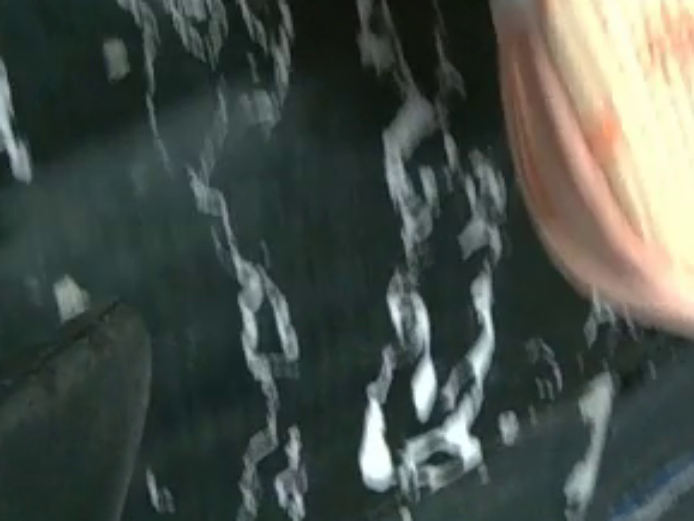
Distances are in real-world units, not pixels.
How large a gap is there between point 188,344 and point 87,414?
0.242 feet

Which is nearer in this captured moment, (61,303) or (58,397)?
(58,397)

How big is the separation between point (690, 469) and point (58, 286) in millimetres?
270

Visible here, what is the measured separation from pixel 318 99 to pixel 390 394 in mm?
84

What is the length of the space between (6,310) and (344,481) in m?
0.104

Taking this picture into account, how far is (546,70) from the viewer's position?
138 mm

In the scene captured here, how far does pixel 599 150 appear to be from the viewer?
0.470ft

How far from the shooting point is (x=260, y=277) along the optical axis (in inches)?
8.09

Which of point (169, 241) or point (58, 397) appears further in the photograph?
point (169, 241)

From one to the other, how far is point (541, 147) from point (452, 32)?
0.065 meters

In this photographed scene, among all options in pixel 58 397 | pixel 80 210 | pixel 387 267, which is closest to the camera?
pixel 58 397

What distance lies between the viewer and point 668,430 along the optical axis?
350mm

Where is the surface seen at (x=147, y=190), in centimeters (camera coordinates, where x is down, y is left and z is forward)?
(-1.2, 3.3, 18.1)

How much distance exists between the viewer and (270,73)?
0.184 meters

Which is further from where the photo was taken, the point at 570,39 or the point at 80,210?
the point at 80,210

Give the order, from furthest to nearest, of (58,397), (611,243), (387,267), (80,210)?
(387,267) → (80,210) → (611,243) → (58,397)

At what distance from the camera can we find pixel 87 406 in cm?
12.9

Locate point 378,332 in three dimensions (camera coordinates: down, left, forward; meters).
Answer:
(0.016, -0.008, 0.234)

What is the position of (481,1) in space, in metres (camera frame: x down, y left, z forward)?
(-0.052, -0.027, 0.205)

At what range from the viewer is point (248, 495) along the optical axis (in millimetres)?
234

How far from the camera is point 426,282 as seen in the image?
0.235 m

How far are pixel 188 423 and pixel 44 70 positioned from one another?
0.082m

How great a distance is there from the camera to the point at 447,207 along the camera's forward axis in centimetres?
22.8
